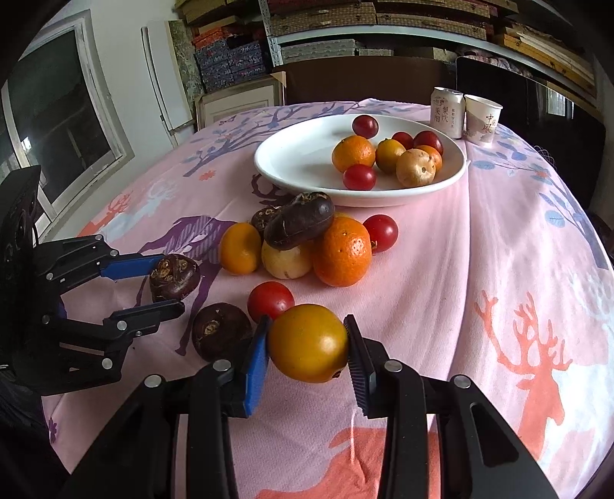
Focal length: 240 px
Input: A hand reaching in from which edge of the photo is more likely to knock the paper cup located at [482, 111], left or right?
Output: right
Input: From the viewpoint of someone looking back toward the camera, is the paper cup left of the orange located at [342, 251]?
Output: yes
Input: Comparing closeness to the camera, which of these claims is accurate: the orange located at [342, 251] is nearer or the paper cup is nearer?
Output: the orange is nearer
Input: Which fits the blank to make this true, closer to or farther from: 'the paper cup is ___ the camera than the orange located at [342, 251]'?
Output: farther from
